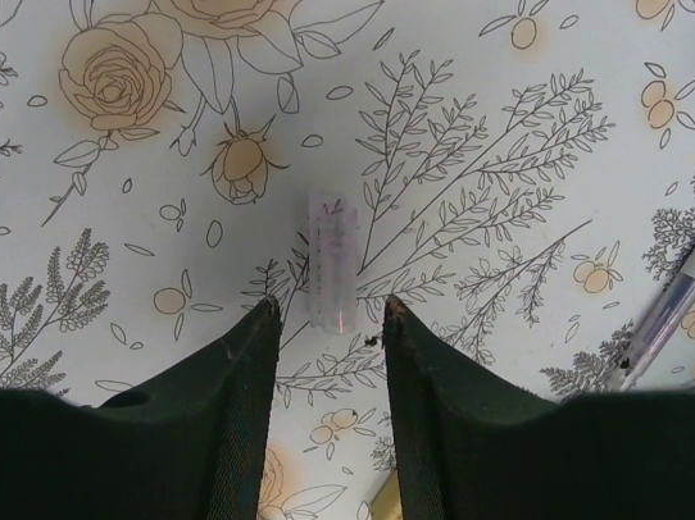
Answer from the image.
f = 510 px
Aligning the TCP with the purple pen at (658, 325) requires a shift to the right.
